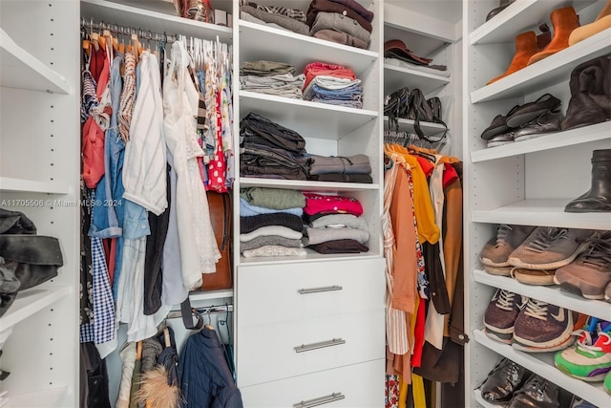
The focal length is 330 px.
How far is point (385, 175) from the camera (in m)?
1.071
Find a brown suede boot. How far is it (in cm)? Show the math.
Pixel: (559, 32)
Edges: (530, 64), (574, 9)
Size in the image = sqrt((574 - 530)^2 + (64 - 9)^2) = 70 px
Physical size: about 17.0 cm
Distance from the camera = focal length * physical size / size in the image = 330 * 17.0 / 70 = 80.1 cm
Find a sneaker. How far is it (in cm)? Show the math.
Pixel: (550, 247)
Edges: (507, 260), (592, 234)
Size in the image = sqrt((592 - 507)^2 + (260 - 234)^2) = 89 px
Physical size: about 21.7 cm
Distance from the camera = focal length * physical size / size in the image = 330 * 21.7 / 89 = 80.5 cm
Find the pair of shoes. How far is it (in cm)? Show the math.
Pixel: (529, 323)
Edges: (485, 312), (572, 332)
Size in the image = sqrt((572 - 485)^2 + (332 - 312)^2) = 89 px
Physical size: about 22.1 cm
Distance from the camera = focal length * physical size / size in the image = 330 * 22.1 / 89 = 81.9 cm
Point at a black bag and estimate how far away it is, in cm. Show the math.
Pixel: (414, 111)
Edges: (387, 98), (447, 125)
Size in the image = sqrt((447 - 387)^2 + (125 - 98)^2) = 66 px
Physical size: about 24.5 cm
Distance from the camera = focal length * physical size / size in the image = 330 * 24.5 / 66 = 122.5 cm
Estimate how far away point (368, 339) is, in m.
0.974
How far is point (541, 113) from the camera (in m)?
0.828
